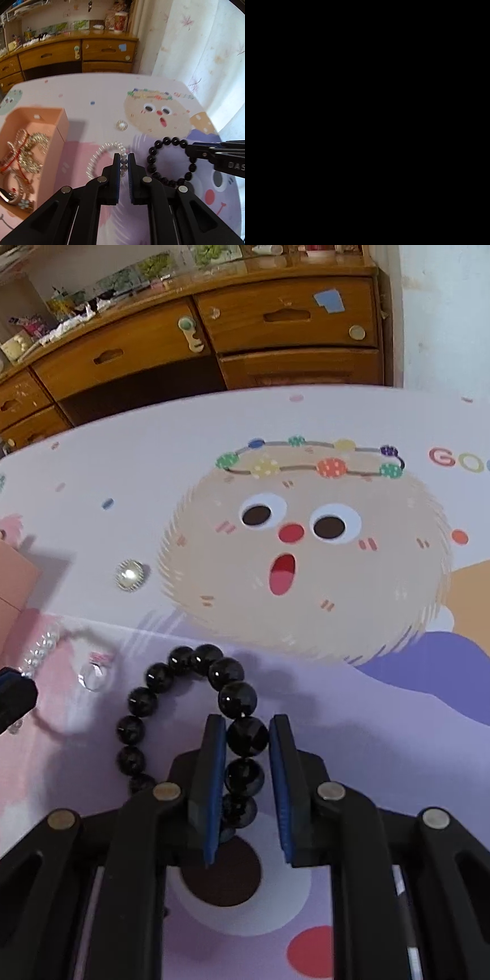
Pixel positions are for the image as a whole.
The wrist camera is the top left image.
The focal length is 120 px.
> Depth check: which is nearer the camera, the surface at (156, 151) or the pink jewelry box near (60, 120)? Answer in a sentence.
Of the surface at (156, 151) and the pink jewelry box near (60, 120), nearest the camera position is the pink jewelry box near (60, 120).
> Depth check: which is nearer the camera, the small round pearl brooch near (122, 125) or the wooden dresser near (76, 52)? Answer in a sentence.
Of the small round pearl brooch near (122, 125) and the wooden dresser near (76, 52), nearest the camera position is the small round pearl brooch.
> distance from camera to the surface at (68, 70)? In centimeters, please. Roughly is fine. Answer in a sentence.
The distance between the lens and the surface at (68, 70) is 68cm.
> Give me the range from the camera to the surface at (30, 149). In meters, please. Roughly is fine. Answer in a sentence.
From the lens, the surface at (30, 149) is about 0.16m away.
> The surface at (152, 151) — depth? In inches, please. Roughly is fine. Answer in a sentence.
The surface at (152, 151) appears at a camera distance of 7in.
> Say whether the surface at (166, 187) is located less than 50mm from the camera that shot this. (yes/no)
no
